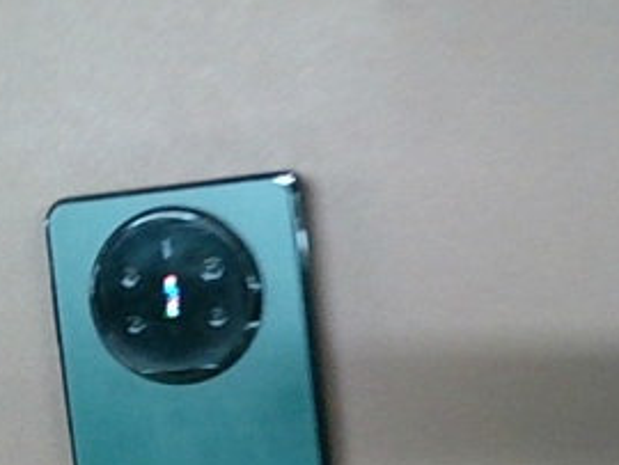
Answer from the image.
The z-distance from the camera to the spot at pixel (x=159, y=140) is 25.0 cm.
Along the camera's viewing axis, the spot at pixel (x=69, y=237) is 23.8 cm out.
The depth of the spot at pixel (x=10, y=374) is 25.6 cm.
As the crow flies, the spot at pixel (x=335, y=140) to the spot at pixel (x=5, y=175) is 9.7 cm.
